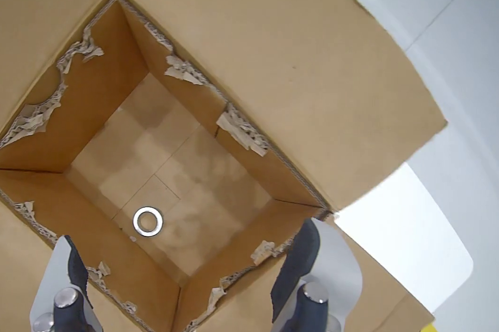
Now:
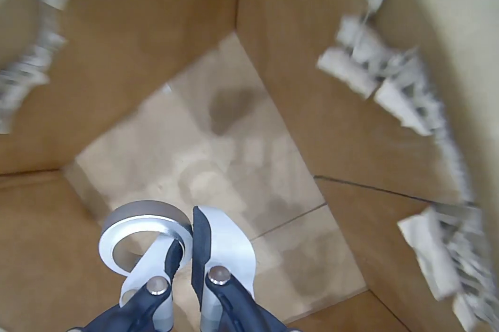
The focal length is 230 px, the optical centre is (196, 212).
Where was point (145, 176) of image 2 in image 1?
[118, 163]
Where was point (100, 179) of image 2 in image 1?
[89, 173]
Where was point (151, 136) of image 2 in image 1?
[116, 138]
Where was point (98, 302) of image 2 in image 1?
[103, 239]
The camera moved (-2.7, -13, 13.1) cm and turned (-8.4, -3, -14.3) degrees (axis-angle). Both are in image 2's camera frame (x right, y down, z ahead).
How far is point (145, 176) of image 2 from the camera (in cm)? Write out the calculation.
In image 1: (118, 163)
Lens distortion: small
Corrected for the turn = (118, 163) rotated by (8.4, 3, 14.3) degrees = (147, 110)
Disparity in y = 110 − 176 = -66 px
Pixels from centre = 110 − 212 = -102 px
Depth = (focal length × move down − pixels from centre × move ahead) / disparity = (230 × (-13) − (-102) × 13.1) / (-66) = (-2990 − (-1336.2)) / (-66) = -1653.8 / (-66) = 25.1 cm
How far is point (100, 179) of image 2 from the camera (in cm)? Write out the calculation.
In image 1: (89, 173)
Lens distortion: small
Corrected for the turn = (89, 173) rotated by (8.4, 3, 14.3) degrees = (116, 114)
Disparity in y = 114 − 179 = -65 px
Pixels from centre = 114 − 212 = -98 px
Depth = (focal length × move down − pixels from centre × move ahead) / disparity = (230 × (-13) − (-98) × 13.1) / (-65) = (-2990 − (-1283.8)) / (-65) = -1706.2 / (-65) = 26.2 cm
